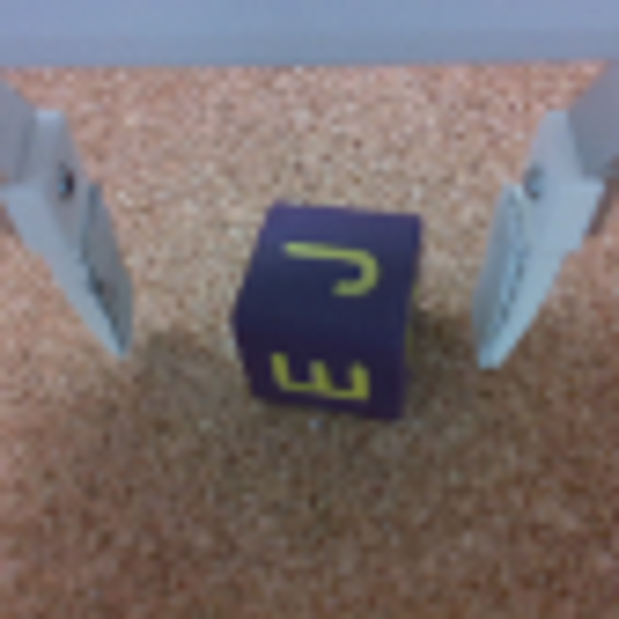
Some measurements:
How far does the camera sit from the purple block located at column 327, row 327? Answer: About 6.0in
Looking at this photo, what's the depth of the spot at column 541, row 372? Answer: About 6.8in
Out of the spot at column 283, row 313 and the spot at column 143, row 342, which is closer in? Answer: The spot at column 283, row 313
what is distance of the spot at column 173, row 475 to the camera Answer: About 6.5in
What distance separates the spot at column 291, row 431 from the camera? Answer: About 6.7in
